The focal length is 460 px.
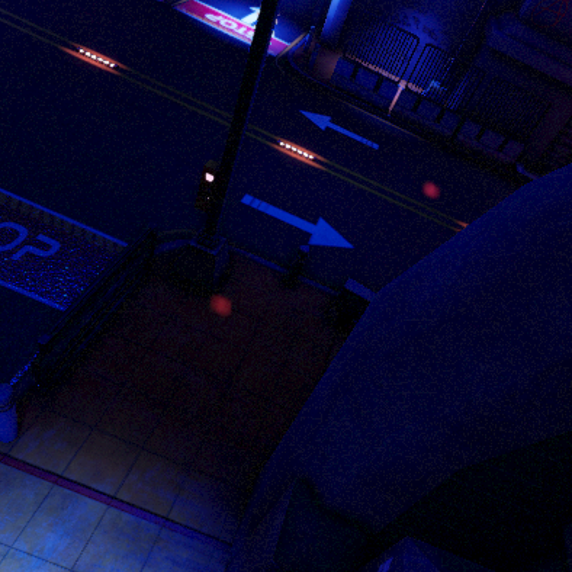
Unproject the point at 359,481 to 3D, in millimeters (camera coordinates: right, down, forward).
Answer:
(584, 1457, 3644)

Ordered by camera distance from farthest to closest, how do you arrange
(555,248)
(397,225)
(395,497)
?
1. (397,225)
2. (395,497)
3. (555,248)

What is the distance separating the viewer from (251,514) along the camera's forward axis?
19.0 ft

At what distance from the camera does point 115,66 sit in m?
13.3

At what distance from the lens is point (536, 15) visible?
561 inches

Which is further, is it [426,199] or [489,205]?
[489,205]

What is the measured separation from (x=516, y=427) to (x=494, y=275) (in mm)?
913

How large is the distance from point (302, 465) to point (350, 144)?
40.3ft

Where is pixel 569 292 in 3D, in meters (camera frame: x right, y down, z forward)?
(1.44, 0.03, 2.21)

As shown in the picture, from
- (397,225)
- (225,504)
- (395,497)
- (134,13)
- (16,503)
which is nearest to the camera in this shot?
(395,497)

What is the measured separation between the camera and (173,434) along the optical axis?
23.3ft

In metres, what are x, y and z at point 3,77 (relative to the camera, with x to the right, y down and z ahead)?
(-6.69, -5.08, 11.62)

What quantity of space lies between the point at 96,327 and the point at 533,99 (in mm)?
16312

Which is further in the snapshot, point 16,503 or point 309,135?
point 309,135

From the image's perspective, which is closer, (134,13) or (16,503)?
(16,503)

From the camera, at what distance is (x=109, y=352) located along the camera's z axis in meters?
7.64

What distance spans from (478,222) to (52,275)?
749 cm

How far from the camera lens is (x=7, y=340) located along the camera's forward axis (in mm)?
7550

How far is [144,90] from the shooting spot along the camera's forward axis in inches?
516

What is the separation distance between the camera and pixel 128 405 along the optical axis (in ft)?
23.6

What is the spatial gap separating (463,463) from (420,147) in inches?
590

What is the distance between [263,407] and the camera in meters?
7.72

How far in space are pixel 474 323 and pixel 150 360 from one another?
606 centimetres
